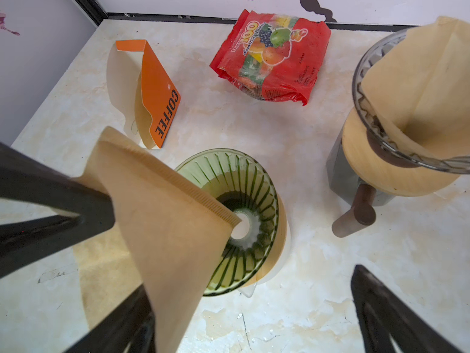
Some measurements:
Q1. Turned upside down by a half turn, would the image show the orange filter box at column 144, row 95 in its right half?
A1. Yes.

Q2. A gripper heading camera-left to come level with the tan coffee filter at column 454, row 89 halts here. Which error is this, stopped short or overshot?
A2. Overshot.

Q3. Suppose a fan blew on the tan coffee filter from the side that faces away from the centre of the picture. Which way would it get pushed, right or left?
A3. Left.

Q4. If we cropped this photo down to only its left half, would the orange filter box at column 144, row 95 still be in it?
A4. Yes.

